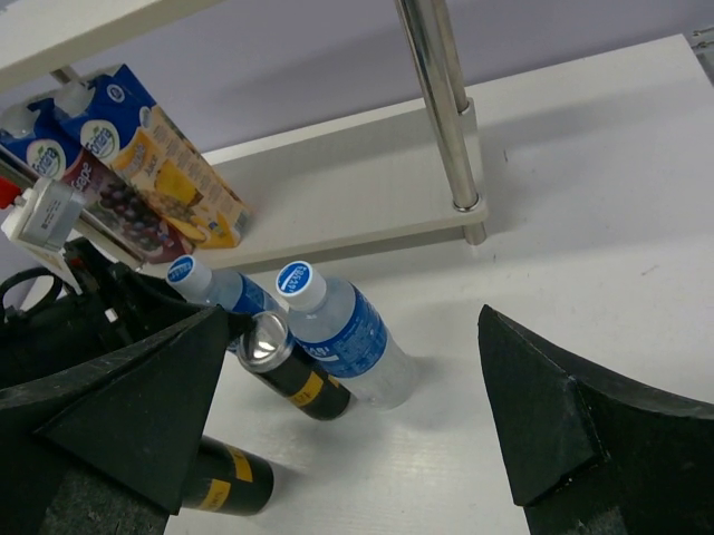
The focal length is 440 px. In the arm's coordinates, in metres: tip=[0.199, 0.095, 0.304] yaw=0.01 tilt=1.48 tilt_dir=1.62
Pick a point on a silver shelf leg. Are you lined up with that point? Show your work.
Silver shelf leg: at (432, 44)
Going straight down, the gripper lands at: (486, 469)
Error right in the picture ≈ 0.033 m (as if seen from straight overhead; perspective puts the point's pixel left of the landing spot)
Error up in the picture ≈ 0.249 m
Picture right, in the arm's axes = (cos(yaw), sin(yaw)) = (cos(0.01), sin(0.01)) = (1.000, 0.010)
Picture up, in the arm's axes = (-sin(yaw), cos(yaw)) = (-0.010, 1.000)
Move = error right × picture right + error up × picture up = 0.033 × (1.000, 0.010) + 0.249 × (-0.010, 1.000) = (0.031, 0.249) m
New position = tip + move = (0.199, 0.095) + (0.031, 0.249) = (0.230, 0.344) m
Length of the move = √(0.031² + 0.249²) = 0.251 m
Lined up (within 0.02 m)? 0.251 ≥ 0.02, so no
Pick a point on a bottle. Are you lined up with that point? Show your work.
Bottle: at (333, 320)
Going straight down, the gripper lands at: (486, 469)
Error right in the picture ≈ -0.074 m
Error up in the picture ≈ 0.079 m
Picture right, in the arm's axes = (cos(yaw), sin(yaw)) = (cos(0.01), sin(0.01)) = (1.000, 0.010)
Picture up, in the arm's axes = (-sin(yaw), cos(yaw)) = (-0.010, 1.000)
Move = error right × picture right + error up × picture up = -0.074 × (1.000, 0.010) + 0.079 × (-0.010, 1.000) = (-0.075, 0.078) m
New position = tip + move = (0.199, 0.095) + (-0.075, 0.078) = (0.124, 0.173) m
Length of the move = √((-0.075)² + 0.078²) = 0.108 m
Lined up (within 0.02 m)? 0.108 ≥ 0.02, so no
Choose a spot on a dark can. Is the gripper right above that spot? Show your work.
Dark can: at (269, 351)
Going straight down, the gripper lands at: (486, 469)
Error right in the picture ≈ -0.139 m
Error up in the picture ≈ 0.071 m
Picture right, in the arm's axes = (cos(yaw), sin(yaw)) = (cos(0.01), sin(0.01)) = (1.000, 0.010)
Picture up, in the arm's axes = (-sin(yaw), cos(yaw)) = (-0.010, 1.000)
Move = error right × picture right + error up × picture up = -0.139 × (1.000, 0.010) + 0.071 × (-0.010, 1.000) = (-0.140, 0.070) m
New position = tip + move = (0.199, 0.095) + (-0.140, 0.070) = (0.059, 0.165) m
Length of the move = √((-0.140)² + 0.070²) = 0.157 m
Lined up (within 0.02 m)? 0.157 ≥ 0.02, so no
